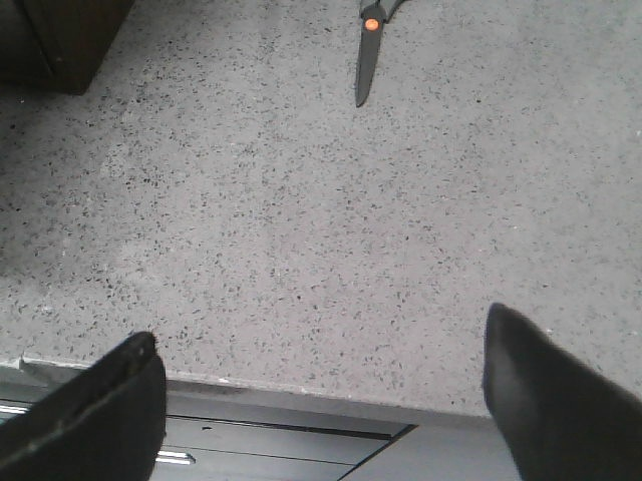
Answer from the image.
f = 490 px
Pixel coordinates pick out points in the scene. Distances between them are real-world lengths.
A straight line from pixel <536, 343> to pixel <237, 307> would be 18 centimetres long.
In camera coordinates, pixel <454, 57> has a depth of 38 centimetres.
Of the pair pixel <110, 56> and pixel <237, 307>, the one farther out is pixel <110, 56>.
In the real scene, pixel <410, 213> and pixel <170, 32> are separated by 22 centimetres, point to point.
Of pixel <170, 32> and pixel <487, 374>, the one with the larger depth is pixel <170, 32>.
